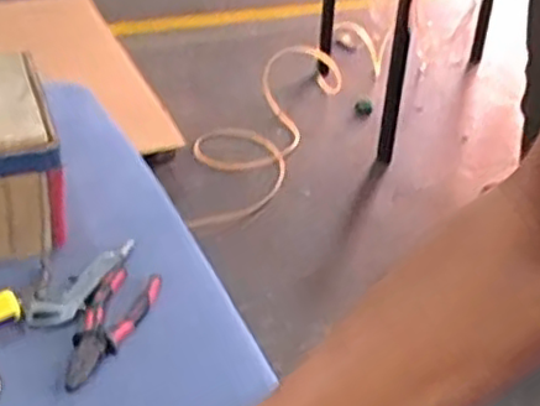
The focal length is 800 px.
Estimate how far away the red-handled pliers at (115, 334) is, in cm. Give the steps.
Edges: (158, 274), (64, 388)
Physical size across the line of sight ≈ 13.4 cm
Size in pixels = sqrt((158 - 64)^2 + (388 - 274)^2) = 148 px
Distance from the camera = focal length * physical size / size in pixels = 800 * 13.4 / 148 = 72.4 cm
